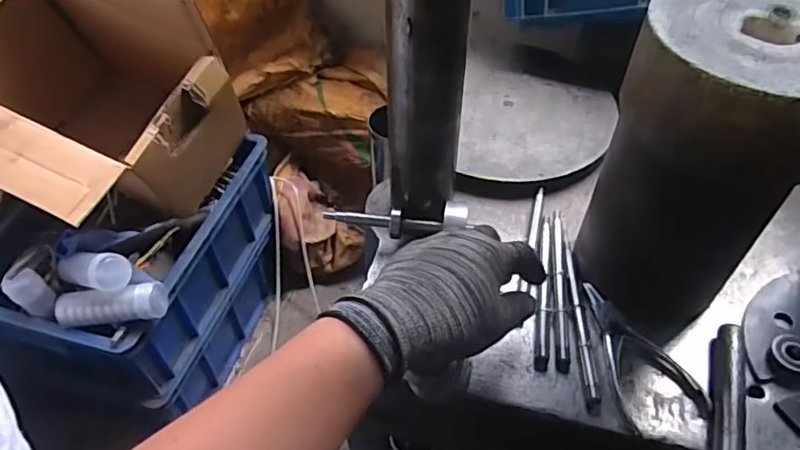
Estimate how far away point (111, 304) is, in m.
0.67
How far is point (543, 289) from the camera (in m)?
0.53
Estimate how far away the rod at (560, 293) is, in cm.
52.9
